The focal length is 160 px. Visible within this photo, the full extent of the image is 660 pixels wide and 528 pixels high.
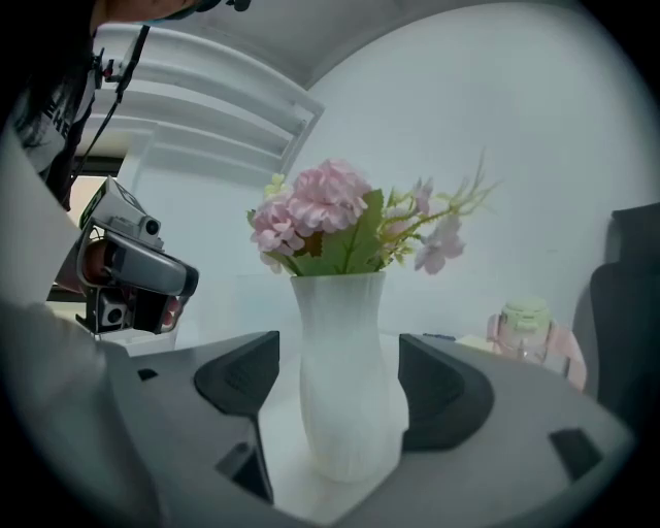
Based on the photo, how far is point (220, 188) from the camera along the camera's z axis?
798 millimetres

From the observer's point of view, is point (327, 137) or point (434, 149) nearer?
point (434, 149)

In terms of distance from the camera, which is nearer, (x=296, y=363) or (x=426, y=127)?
(x=296, y=363)

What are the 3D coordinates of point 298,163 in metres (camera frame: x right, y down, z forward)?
(-0.228, -0.650, 0.923)

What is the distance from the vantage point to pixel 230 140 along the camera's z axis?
2.706ft

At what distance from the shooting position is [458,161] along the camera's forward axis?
0.351 metres

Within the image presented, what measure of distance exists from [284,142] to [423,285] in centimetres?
137.9

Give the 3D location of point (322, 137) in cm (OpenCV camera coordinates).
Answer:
(-6.2, -72.0, 76.6)

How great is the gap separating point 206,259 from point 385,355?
962 millimetres

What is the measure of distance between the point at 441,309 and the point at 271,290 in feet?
1.990

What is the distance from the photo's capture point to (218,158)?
774mm

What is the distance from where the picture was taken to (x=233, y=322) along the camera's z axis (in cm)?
51.3

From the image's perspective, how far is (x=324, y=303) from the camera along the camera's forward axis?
104 millimetres

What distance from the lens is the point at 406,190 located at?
18.72 inches

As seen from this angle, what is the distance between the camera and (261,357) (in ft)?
0.229

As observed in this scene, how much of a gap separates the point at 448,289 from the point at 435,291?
37mm

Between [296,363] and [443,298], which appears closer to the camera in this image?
[296,363]

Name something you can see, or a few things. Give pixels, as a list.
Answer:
- white vase (345, 362)
